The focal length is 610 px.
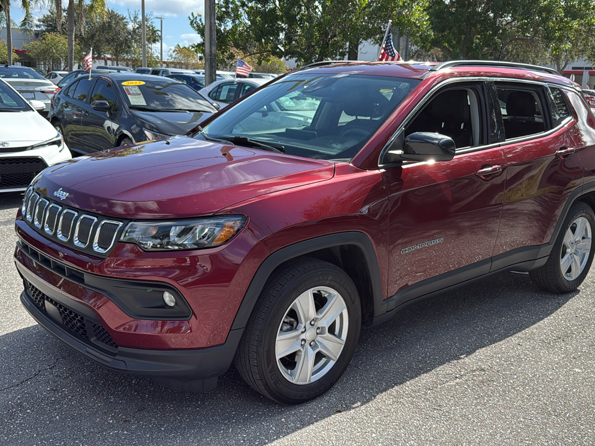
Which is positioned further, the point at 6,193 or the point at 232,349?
the point at 6,193

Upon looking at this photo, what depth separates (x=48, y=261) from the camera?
10.2 feet

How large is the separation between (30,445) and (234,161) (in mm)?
1671

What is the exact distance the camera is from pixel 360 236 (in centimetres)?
320

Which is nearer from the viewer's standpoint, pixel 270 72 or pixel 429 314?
pixel 429 314

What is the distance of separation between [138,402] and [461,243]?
2.14 meters

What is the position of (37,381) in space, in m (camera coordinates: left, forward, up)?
(1.42, 3.35, -0.87)

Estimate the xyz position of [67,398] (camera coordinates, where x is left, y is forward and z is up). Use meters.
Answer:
(1.20, 3.19, -0.91)

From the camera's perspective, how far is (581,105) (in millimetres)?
5004

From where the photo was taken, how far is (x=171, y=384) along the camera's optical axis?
2.83 m

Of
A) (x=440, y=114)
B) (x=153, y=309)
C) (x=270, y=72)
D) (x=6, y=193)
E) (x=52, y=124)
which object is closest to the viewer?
(x=153, y=309)

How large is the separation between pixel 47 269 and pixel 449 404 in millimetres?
2211

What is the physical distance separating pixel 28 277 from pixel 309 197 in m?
1.58

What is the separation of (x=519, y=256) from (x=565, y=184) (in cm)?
69

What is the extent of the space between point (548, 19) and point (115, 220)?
2220 cm

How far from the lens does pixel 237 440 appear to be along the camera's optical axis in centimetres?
290

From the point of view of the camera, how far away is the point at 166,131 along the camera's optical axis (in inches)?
320

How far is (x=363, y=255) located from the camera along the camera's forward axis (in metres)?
3.29

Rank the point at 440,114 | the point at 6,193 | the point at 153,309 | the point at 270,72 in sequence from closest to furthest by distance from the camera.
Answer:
the point at 153,309 → the point at 440,114 → the point at 6,193 → the point at 270,72

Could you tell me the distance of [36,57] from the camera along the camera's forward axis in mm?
55674

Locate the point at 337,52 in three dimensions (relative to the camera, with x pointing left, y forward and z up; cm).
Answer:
(-141, 2146, 596)

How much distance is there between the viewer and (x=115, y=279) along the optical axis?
2.72 meters
